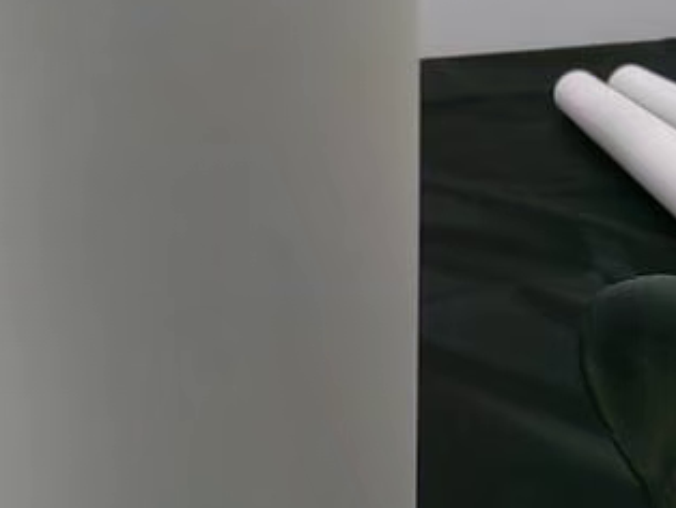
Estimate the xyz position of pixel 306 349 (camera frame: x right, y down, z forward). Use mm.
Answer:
(-2, 6, 59)

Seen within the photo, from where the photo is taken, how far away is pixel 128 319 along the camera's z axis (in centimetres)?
5.4

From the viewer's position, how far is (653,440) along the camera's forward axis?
86 mm

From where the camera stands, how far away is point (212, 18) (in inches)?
1.98

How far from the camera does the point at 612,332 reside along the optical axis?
0.094 metres

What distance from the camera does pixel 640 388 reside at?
0.089 metres

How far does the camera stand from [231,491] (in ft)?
0.194

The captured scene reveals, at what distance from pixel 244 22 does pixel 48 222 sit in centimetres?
1.7

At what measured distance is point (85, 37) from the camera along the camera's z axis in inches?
1.90

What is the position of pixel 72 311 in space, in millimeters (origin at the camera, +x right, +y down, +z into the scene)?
(-17, 4, 53)

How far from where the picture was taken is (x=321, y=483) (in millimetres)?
63

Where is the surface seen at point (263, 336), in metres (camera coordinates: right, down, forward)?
(-0.005, 0.005, 0.057)

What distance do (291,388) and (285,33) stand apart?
0.024 metres

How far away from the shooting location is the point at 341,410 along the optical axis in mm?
62
